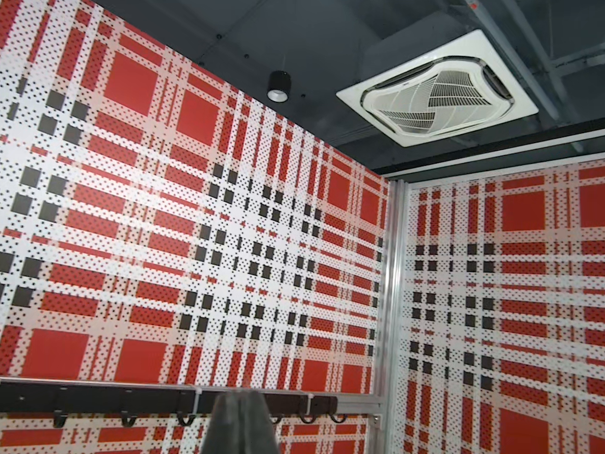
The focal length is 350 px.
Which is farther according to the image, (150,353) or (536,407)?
(536,407)

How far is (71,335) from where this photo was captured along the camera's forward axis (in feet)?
1.370

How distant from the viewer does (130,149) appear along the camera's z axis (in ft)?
1.559

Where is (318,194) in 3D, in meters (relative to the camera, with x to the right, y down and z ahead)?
(0.028, -0.064, 0.755)

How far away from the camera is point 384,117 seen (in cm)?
281.7

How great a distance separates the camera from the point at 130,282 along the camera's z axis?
1.547 feet

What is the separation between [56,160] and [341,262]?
58.0cm

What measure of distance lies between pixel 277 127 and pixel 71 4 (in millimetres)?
386

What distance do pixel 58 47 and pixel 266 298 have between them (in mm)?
491

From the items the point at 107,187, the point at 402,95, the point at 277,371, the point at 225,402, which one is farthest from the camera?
the point at 402,95

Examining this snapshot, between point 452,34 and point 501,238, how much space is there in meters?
1.708

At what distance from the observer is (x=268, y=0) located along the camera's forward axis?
2.792 meters

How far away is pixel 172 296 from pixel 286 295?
0.762ft

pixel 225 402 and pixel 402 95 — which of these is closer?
pixel 225 402

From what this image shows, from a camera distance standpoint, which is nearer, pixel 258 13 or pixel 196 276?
pixel 196 276

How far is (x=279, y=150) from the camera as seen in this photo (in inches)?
26.91

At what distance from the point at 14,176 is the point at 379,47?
2.501 meters

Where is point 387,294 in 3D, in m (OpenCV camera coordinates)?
(0.189, 0.146, 0.880)

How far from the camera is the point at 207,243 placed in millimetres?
562

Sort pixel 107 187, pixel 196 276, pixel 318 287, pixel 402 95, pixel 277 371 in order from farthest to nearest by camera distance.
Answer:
pixel 402 95, pixel 318 287, pixel 277 371, pixel 196 276, pixel 107 187

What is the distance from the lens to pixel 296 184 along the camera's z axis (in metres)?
0.711

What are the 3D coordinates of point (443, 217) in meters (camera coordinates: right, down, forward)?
(0.307, -0.022, 0.868)

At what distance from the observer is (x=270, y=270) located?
2.146ft
